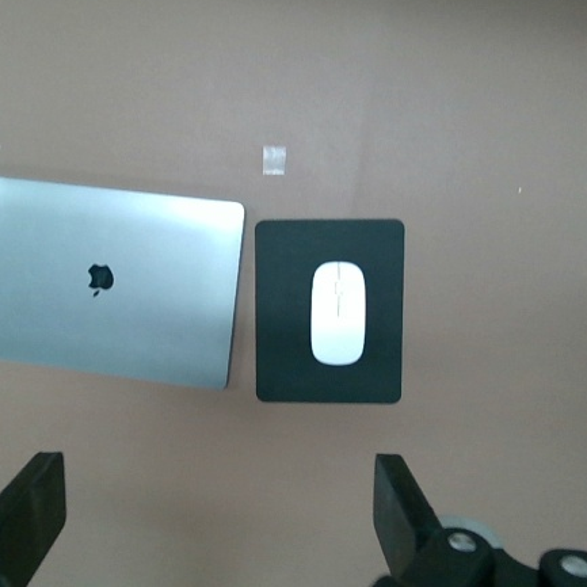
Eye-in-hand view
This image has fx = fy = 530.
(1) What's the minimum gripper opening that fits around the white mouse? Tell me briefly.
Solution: Maybe 6.0 centimetres.
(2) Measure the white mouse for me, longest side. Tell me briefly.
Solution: I'd say 11.6 centimetres.
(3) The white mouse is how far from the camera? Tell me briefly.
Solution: Somewhere near 58.4 centimetres.
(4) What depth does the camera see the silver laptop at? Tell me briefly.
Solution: Its depth is about 59.2 centimetres.
